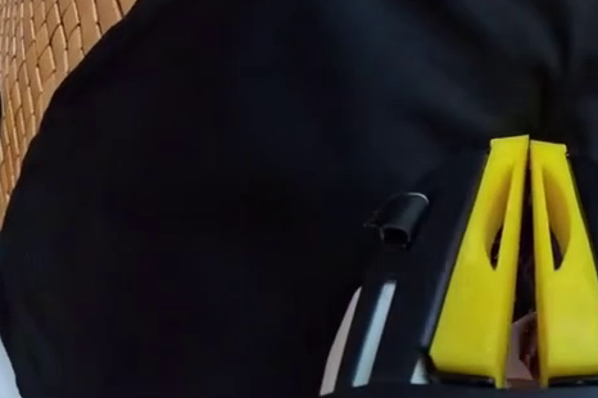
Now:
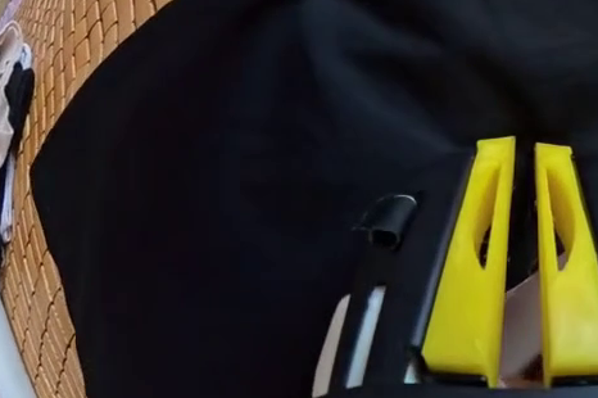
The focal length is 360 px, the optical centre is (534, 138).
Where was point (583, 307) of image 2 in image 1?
moved
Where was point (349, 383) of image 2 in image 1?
on the gripper
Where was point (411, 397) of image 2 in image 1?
on the gripper
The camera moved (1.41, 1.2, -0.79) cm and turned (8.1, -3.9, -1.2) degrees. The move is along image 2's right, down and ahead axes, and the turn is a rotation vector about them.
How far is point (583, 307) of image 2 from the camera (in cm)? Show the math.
Match in image 1: it moved, so can't triangulate
Estimated depth ≈ 7.0 cm
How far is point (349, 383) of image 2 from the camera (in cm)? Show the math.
Match in image 1: it moves with the camera, so can't triangulate
Estimated depth ≈ 5.3 cm
